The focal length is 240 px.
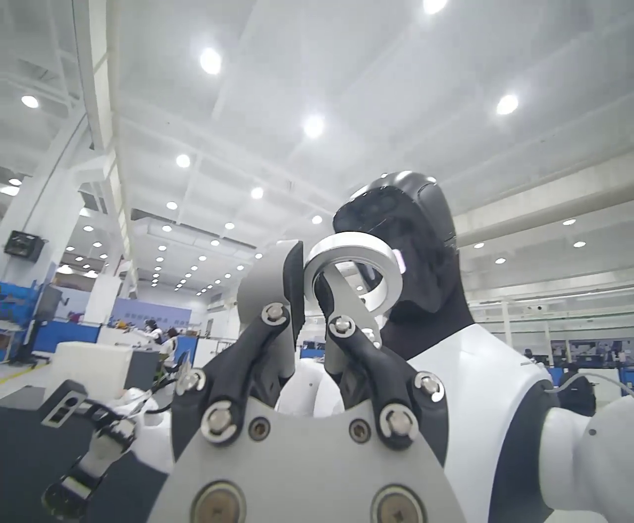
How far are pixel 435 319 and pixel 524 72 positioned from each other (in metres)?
4.172

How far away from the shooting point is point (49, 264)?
4453mm

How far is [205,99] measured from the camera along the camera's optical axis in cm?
386.0

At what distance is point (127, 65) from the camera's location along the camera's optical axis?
11.452 ft

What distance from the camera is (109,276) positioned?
6506 millimetres

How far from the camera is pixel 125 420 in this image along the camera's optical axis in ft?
1.087

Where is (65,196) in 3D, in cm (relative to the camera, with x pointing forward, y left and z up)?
(450.0, 497.4, 139.1)

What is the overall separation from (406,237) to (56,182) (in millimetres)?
6447

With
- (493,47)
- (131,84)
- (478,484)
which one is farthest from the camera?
(131,84)

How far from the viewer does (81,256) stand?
6.710 metres

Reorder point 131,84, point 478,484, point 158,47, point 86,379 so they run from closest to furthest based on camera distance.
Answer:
point 478,484 < point 86,379 < point 158,47 < point 131,84

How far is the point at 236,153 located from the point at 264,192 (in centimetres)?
106.9

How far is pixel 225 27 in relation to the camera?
295.3cm

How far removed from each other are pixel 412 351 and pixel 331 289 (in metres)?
0.269

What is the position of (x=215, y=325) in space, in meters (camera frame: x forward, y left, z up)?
(7.334, 2.914, -1.890)

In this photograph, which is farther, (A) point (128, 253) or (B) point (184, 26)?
(A) point (128, 253)

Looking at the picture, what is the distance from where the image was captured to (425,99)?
10.616ft

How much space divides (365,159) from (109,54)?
178.30 inches

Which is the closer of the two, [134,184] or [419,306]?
[419,306]

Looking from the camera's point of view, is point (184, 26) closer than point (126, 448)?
No

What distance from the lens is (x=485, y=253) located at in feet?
16.532

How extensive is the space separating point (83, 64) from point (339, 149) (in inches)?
163.47

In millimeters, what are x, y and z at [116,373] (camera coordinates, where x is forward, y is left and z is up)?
(966, 825, -467)
